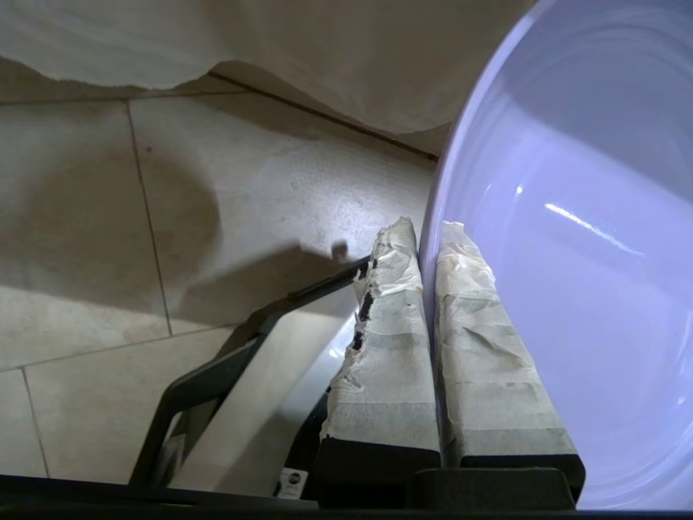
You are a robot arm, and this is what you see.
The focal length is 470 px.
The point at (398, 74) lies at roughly 38.7 cm from the camera.
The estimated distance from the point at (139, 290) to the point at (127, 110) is 24.0 cm.
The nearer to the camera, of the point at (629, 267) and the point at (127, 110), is the point at (629, 267).
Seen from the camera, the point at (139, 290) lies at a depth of 66.1 cm.
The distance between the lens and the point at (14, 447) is 62.8 cm.
